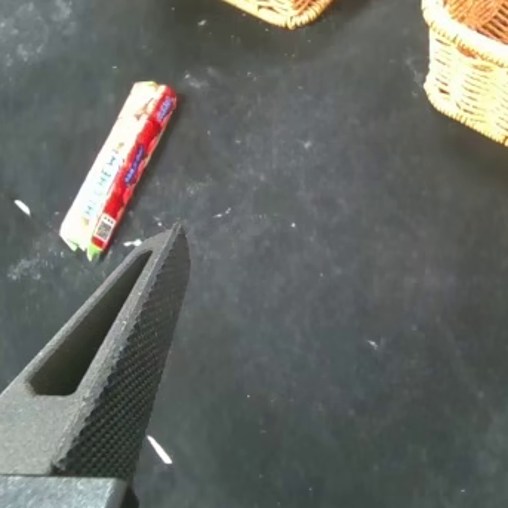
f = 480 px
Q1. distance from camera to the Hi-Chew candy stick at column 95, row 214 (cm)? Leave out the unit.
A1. 31.8

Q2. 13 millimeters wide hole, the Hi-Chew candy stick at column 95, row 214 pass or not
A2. No.

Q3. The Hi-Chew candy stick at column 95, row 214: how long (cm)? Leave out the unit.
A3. 13.0

